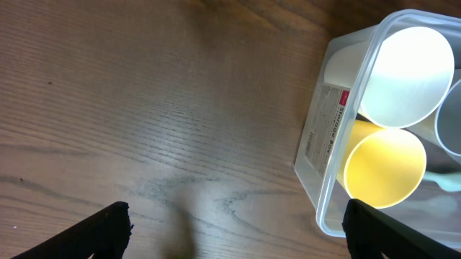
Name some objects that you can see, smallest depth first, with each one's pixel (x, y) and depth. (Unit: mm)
white cup: [413, 70]; 185 mm
white cup: [442, 128]; 200 mm
yellow cup: [381, 167]; 233 mm
clear plastic storage box: [434, 212]; 336 mm

